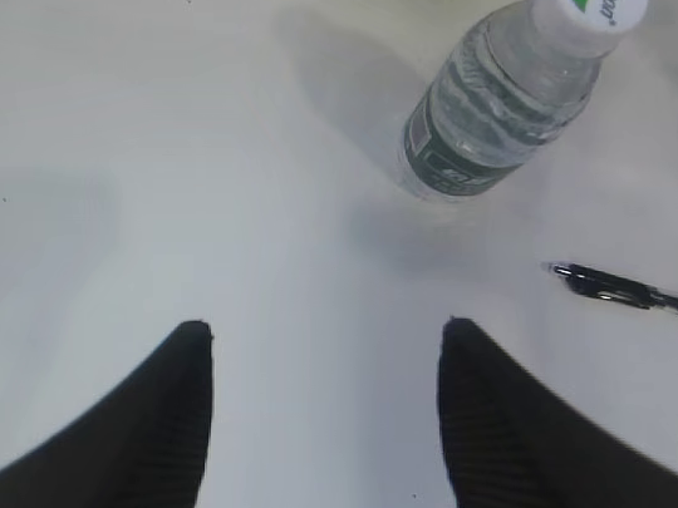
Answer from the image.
Robot hand: nearer to the cap at (591, 3) or to the black pen at (591, 284)?

cap

How far ahead along the tool axis is the bottle at (519, 77) from the TCP, in mm? Number only.

129

how much sideways and how much vertical for the gripper to target the bottle at (519, 77)
Answer in mm. Number only. Use signs: + is right and down.

[72, -34]

